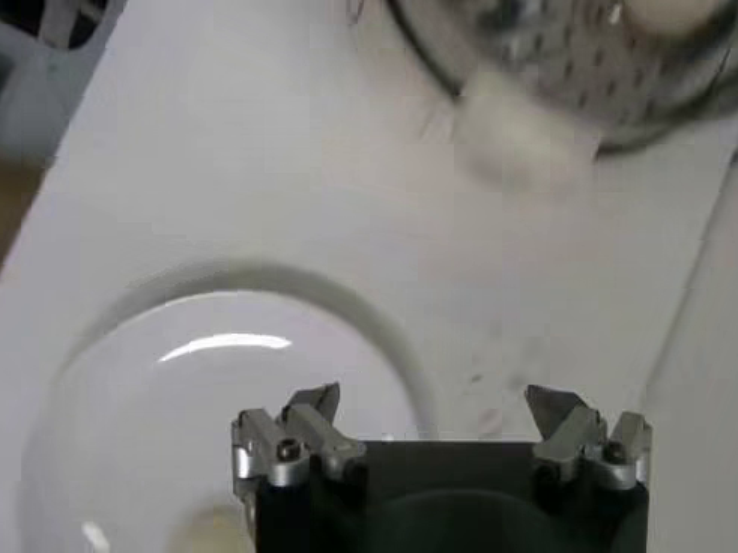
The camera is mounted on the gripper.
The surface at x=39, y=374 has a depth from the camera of 0.409 m.
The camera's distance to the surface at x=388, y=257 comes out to 0.445 m.
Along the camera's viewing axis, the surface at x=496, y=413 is 0.464 m out.
